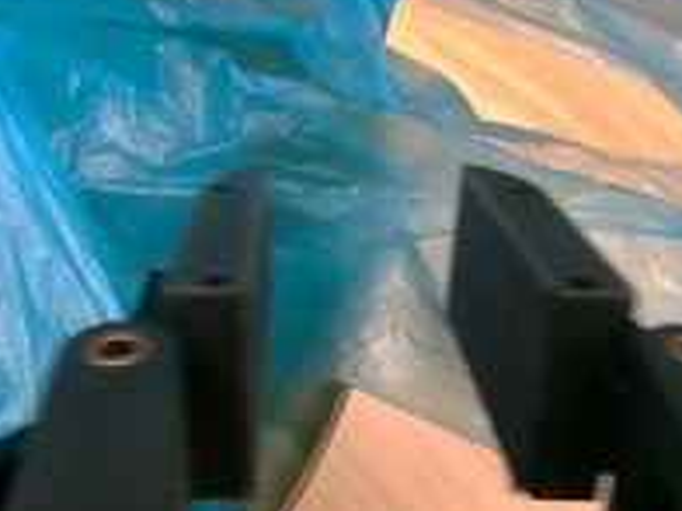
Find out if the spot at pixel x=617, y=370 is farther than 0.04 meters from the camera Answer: yes
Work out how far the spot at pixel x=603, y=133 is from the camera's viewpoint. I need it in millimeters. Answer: 394 millimeters or so.
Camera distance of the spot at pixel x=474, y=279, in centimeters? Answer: About 9.7 centimeters from the camera.
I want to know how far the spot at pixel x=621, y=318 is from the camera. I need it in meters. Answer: That's 0.076 meters.
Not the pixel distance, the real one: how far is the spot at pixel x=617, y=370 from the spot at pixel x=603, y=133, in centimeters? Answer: It comes to 34.3 centimeters.
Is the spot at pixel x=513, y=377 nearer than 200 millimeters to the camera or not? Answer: yes
